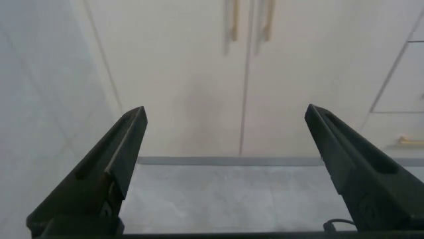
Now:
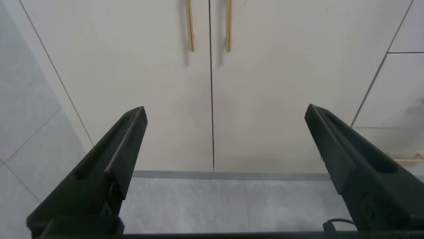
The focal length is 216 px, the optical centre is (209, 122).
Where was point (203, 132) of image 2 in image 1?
[234, 118]
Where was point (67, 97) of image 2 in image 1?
[113, 85]
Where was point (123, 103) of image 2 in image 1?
[164, 91]
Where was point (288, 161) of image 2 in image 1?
[310, 146]
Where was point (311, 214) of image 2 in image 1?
[331, 196]
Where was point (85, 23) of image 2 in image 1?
[140, 15]
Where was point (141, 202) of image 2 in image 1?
[170, 187]
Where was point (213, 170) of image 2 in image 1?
[240, 156]
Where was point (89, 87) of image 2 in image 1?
[134, 75]
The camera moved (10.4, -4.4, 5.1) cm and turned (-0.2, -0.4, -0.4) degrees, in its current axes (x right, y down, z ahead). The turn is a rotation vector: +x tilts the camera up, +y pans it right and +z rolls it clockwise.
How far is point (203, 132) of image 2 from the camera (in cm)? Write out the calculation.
Match in image 1: (234, 118)
Lens distortion: small
Corrected for the turn = (234, 118) rotated by (0.2, 0.4, 0.4) degrees = (236, 117)
Disparity in x = 236 − 203 = 33 px
Pixels from centre = 236 − 209 = 27 px
Depth = (focal length × move right − pixels from centre × move ahead) / disparity = (216 × 10.4 − 27 × 5.1) / 33 = (2246.4 − 137.7) / 33 = 2108.7 / 33 = 63.9 cm
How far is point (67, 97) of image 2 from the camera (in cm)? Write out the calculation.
Match in image 1: (113, 85)
Lens distortion: small
Corrected for the turn = (113, 85) rotated by (0.2, 0.4, 0.4) degrees = (115, 84)
Disparity in x = 115 − 67 = 48 px
Pixels from centre = 115 − 209 = -94 px
Depth = (focal length × move right − pixels from centre × move ahead) / disparity = (216 × 10.4 − (-94) × 5.1) / 48 = (2246.4 − (-479.4)) / 48 = 2725.8 / 48 = 56.8 cm
